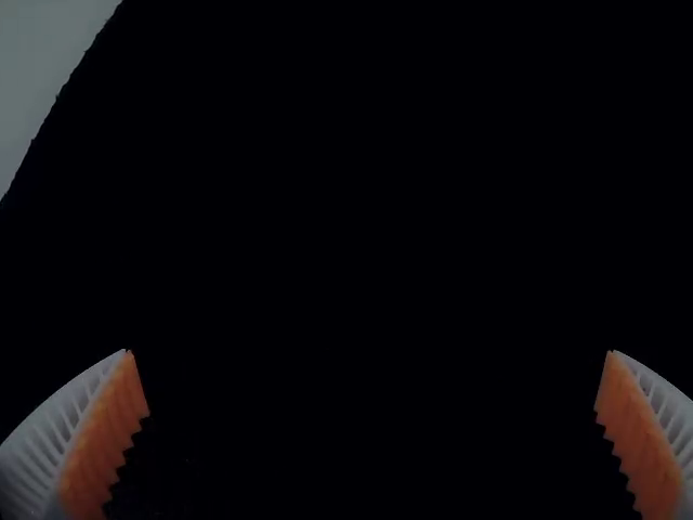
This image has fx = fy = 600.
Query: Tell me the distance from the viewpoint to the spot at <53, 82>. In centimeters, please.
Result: 31.9 cm
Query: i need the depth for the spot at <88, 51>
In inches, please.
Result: 12.7 in
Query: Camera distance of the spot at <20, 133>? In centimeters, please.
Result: 29.8 cm
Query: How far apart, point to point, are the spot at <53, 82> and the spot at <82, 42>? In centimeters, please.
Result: 4.1 cm
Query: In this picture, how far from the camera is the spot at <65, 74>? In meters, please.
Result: 0.323 m
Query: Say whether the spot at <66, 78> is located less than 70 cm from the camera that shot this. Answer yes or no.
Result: yes
